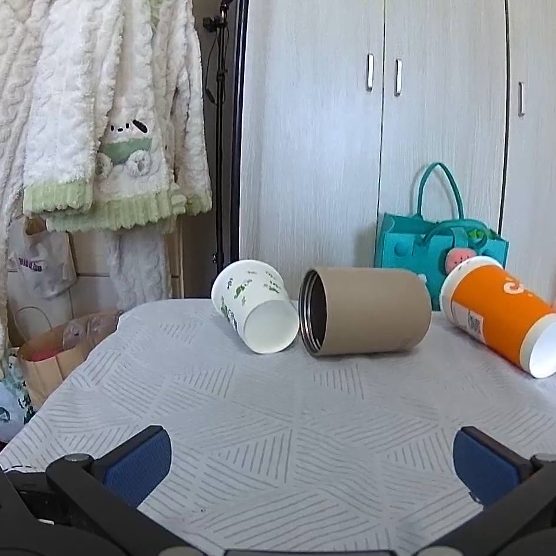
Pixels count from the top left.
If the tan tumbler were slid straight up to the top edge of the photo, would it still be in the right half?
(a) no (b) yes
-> b
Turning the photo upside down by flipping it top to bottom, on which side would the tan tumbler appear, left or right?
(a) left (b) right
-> b
